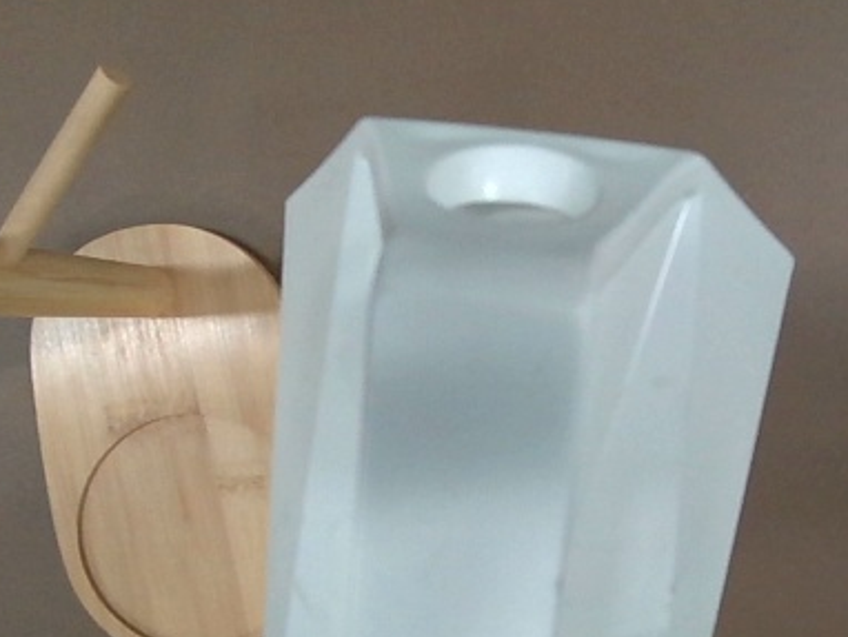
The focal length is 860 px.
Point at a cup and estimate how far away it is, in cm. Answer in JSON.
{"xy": [513, 533], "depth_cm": 11.4}
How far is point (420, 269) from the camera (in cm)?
10.6
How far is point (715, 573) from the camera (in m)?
0.143
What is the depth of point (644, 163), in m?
0.127
